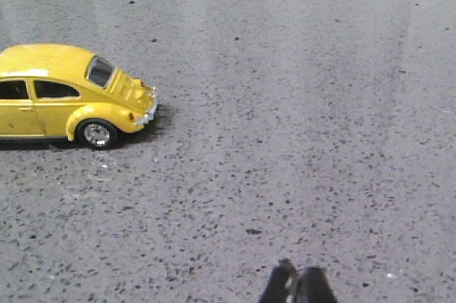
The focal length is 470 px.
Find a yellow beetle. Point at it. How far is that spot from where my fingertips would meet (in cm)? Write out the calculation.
Where the fingertips would meet: pixel (300, 298), depth ≈ 11.7 cm
Yellow beetle: pixel (48, 90), depth ≈ 22.2 cm
Ahead = object depth - fingertip depth = 22.2 - 11.7 = 10.5 cm
Right of the fingertips ≈ -11.8 cm
Down from the fingertips ≈ -7.0 cm
Straight-line distance = √(ahead² + right² + down²) = √(10.5² + (-11.8)² + (-7.0)²) = 17.3 cm
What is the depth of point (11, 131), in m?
0.23
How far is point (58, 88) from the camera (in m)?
0.22
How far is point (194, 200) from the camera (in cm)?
20.7
